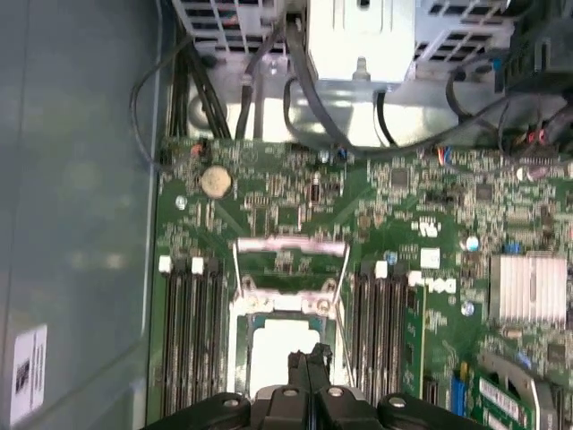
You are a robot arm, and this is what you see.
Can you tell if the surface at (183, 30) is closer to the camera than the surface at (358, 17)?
No.

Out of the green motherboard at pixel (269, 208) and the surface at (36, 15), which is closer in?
The surface at (36, 15).

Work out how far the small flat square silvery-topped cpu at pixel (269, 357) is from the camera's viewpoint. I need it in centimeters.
23.0 centimetres.

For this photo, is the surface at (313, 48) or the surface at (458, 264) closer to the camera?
The surface at (313, 48).

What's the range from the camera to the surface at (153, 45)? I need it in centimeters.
22.7 centimetres.

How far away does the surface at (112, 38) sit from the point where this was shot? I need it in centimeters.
17.8 centimetres.

